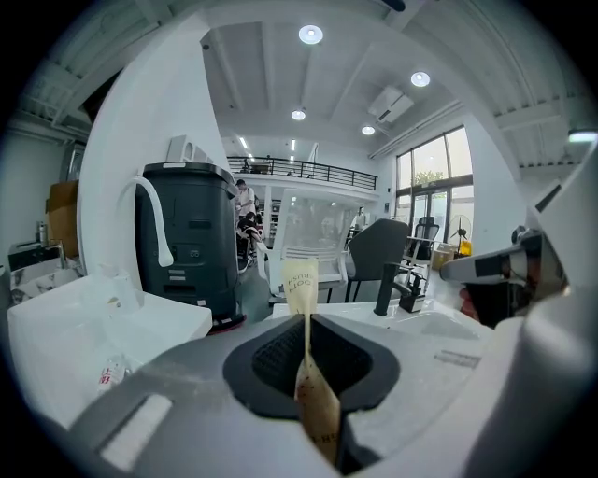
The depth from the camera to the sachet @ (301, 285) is 10.7 centimeters.
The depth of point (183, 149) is 138.2 centimeters.
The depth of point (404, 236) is 78.5 centimeters.
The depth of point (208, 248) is 68.3 centimeters.
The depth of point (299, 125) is 455.0 centimeters.
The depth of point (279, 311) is 39.4 centimeters.
